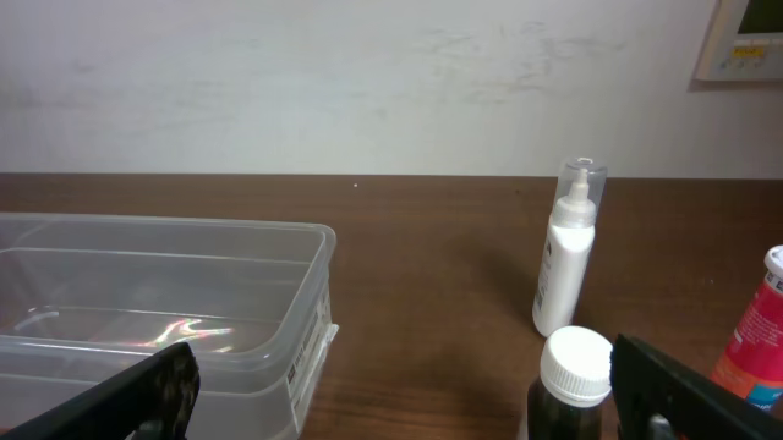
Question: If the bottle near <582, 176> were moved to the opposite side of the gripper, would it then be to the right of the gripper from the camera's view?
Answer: No.

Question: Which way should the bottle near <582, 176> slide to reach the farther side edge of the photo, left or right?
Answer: Left.

